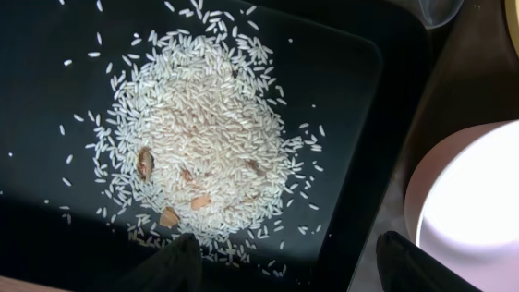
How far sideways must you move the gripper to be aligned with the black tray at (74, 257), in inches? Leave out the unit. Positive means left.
5.1
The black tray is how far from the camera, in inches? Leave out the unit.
7.2
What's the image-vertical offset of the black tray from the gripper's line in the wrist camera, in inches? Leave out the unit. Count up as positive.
-2.8
